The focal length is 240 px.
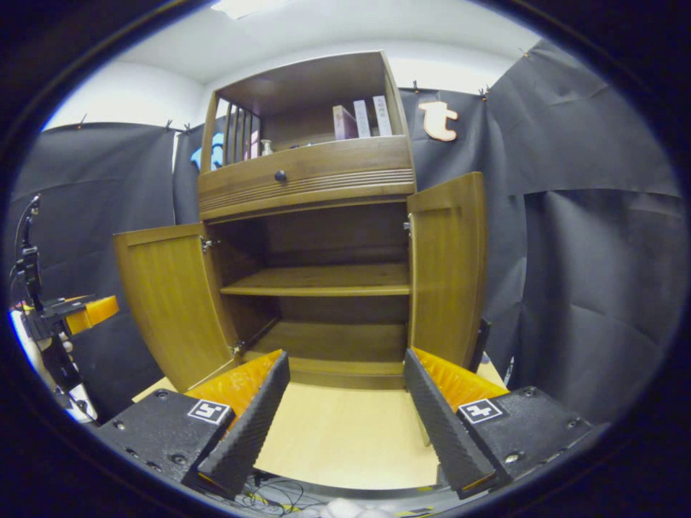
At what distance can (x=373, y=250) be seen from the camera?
871 millimetres

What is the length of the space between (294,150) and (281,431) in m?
0.793

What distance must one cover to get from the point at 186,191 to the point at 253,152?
23.29 inches

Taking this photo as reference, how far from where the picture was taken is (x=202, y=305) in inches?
21.40

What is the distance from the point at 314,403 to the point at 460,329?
0.533m

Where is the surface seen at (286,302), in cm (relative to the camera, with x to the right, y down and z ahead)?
(-26.8, 22.2, 98.7)

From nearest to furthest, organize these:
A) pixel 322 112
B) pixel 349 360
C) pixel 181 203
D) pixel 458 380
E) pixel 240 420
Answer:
pixel 240 420, pixel 458 380, pixel 349 360, pixel 322 112, pixel 181 203

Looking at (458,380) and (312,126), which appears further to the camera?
(312,126)

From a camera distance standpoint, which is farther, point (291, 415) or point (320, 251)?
point (320, 251)

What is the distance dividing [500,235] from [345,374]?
3.207ft

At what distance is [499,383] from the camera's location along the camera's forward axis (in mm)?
475

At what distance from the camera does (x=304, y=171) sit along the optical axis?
47.5 cm

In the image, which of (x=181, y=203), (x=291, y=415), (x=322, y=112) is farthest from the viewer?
(x=181, y=203)

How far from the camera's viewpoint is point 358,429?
0.418 m

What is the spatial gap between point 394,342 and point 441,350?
0.478 metres

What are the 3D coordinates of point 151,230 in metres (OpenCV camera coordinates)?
(-0.464, -0.082, 0.395)

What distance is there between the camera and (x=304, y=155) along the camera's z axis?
469mm

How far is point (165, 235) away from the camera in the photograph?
0.436 m

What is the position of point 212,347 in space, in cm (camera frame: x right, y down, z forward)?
(-39.6, 29.4, 54.8)

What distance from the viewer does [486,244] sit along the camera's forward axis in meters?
0.179

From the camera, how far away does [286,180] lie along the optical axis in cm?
48.7

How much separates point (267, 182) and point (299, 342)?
627 millimetres

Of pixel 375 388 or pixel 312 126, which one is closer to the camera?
pixel 375 388
